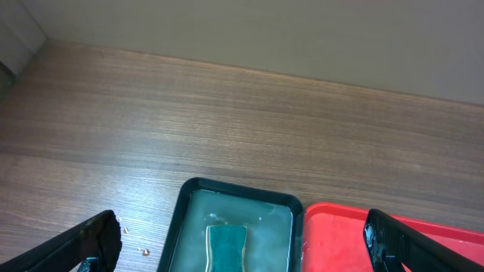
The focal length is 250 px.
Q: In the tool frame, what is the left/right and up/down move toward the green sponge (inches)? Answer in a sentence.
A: I'd say 0.9 in left and 8.2 in down.
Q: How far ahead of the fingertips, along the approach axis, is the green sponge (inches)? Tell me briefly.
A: 7.1 in in the pointing direction.
